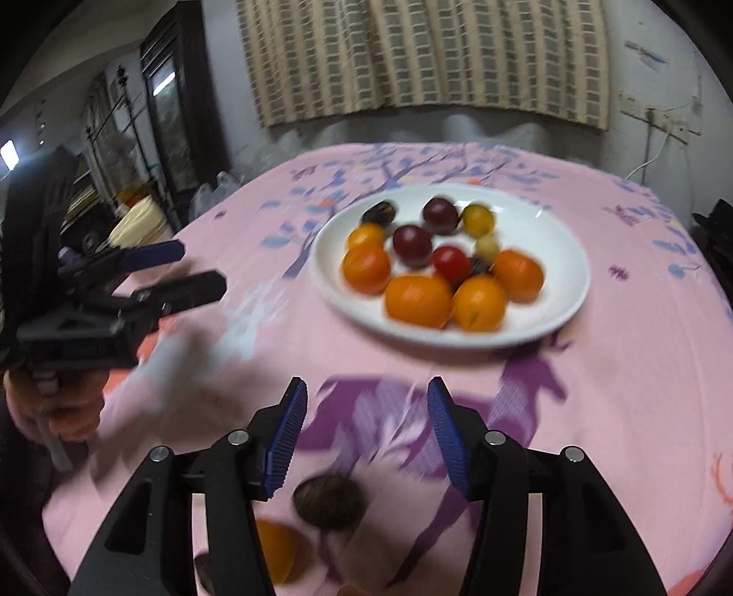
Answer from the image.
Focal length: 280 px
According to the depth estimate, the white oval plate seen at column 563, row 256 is 21.9 cm from the camera.
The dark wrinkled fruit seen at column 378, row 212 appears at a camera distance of 27.6 cm.
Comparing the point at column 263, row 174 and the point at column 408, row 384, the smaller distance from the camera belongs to the point at column 408, row 384.
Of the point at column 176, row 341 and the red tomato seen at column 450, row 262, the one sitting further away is the point at column 176, row 341.
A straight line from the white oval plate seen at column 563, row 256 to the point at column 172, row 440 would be 37.5 cm long.
